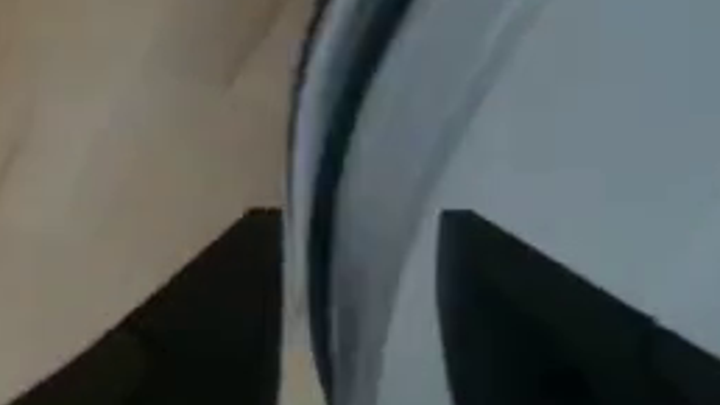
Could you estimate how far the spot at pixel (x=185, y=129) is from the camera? About 21.9 centimetres.
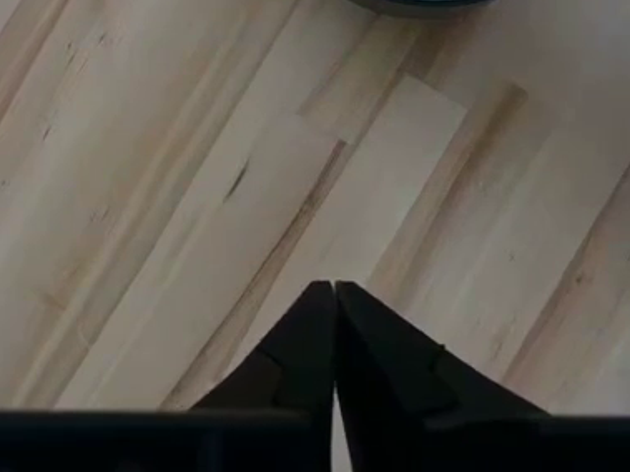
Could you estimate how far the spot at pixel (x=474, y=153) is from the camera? About 30.4 centimetres.
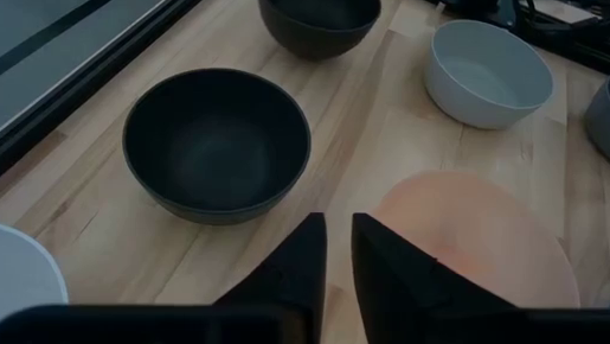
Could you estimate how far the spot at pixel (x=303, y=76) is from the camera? About 47.7 centimetres.
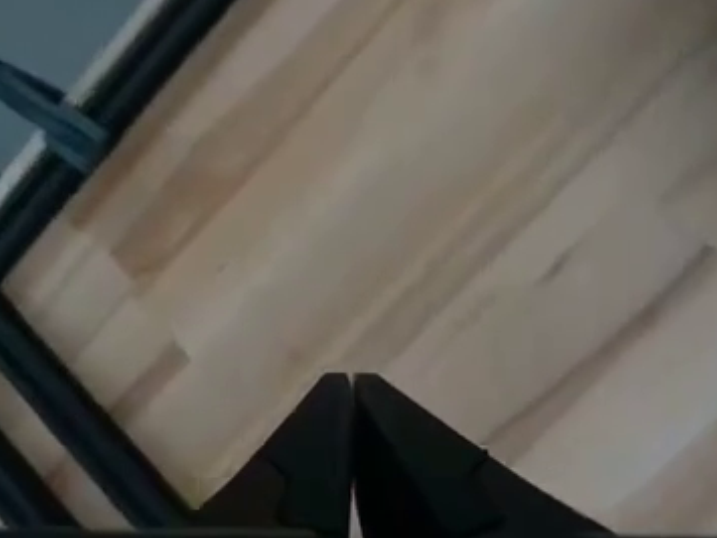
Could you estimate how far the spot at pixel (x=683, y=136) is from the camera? About 29.2 centimetres.
